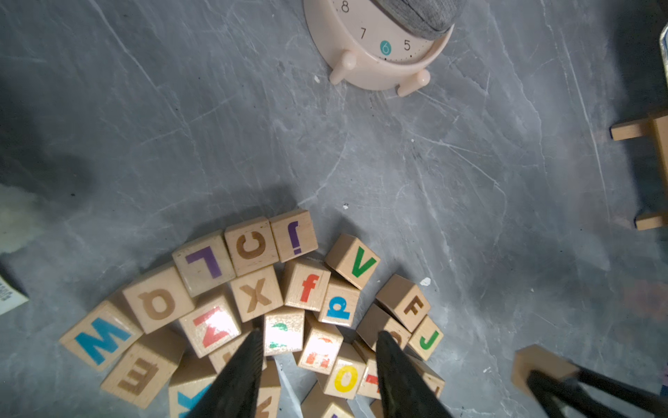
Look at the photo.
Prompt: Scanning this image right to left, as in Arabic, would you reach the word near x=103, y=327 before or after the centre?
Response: after

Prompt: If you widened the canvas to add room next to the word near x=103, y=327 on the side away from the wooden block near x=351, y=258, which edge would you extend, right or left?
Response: left

